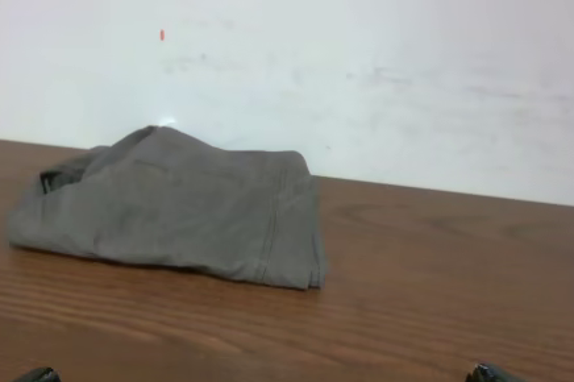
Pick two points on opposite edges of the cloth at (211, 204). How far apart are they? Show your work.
True size ~ 29.4 cm
Endpoints: (36, 178), (317, 221)
Size in pixels = sqrt((317 - 36)**2 + (221 - 178)**2) = 284 px
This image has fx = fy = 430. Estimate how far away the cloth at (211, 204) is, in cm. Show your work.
Distance = focal length * true size / size in pixels = 430 * 29.4 / 284 = 44.5 cm
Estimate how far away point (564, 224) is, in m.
0.546
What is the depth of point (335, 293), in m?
0.387
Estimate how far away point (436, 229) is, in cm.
50.3
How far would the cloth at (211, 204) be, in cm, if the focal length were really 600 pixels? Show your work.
Distance = focal length * true size / size in pixels = 600 * 29.4 / 284 = 62.1 cm
